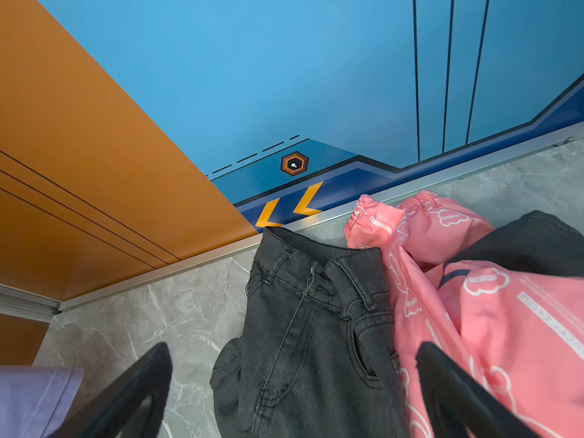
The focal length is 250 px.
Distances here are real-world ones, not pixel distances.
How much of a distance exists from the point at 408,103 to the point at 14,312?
93.9cm

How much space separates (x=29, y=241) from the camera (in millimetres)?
487

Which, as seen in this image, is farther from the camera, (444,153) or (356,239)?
(444,153)

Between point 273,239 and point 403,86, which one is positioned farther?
point 273,239

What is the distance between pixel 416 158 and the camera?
41.3 centimetres

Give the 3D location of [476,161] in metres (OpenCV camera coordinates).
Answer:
(0.298, -0.088, 0.407)

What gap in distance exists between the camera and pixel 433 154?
1.349 ft

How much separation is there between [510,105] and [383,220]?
0.24 metres

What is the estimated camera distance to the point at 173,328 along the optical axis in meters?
0.48

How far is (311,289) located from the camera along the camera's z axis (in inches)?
13.77

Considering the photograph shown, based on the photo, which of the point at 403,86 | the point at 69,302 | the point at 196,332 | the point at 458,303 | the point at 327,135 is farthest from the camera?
the point at 69,302

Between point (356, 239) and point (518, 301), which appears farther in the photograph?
point (356, 239)

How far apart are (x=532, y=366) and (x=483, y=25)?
1.027 ft

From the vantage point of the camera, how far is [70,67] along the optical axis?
10.44 inches

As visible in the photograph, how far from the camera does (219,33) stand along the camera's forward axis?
0.25m

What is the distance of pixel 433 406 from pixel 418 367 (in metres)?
0.01

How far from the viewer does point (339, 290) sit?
271 mm

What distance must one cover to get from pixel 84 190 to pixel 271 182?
292mm

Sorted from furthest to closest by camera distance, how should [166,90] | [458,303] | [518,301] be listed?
[166,90] > [458,303] > [518,301]

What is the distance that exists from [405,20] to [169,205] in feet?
1.37

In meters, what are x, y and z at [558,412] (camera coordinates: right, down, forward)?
(0.151, 0.102, 0.147)

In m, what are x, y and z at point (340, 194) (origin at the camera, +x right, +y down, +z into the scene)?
(0.088, -0.043, 0.463)

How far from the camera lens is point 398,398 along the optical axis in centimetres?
20.8
